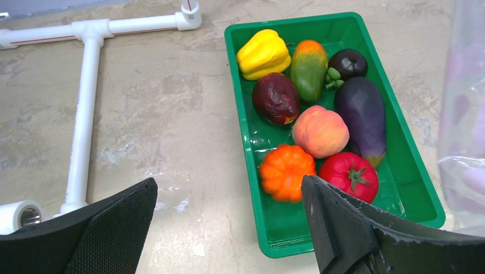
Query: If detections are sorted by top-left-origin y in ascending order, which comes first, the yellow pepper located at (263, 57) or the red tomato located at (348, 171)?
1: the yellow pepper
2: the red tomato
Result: 1
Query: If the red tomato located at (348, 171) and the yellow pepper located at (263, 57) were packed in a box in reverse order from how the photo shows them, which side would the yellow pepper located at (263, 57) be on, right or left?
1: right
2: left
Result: 1
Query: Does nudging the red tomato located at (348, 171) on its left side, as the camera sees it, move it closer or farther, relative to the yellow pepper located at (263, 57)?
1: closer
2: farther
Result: 2
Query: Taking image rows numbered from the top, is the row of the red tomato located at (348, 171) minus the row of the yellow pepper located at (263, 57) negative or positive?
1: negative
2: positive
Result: 2
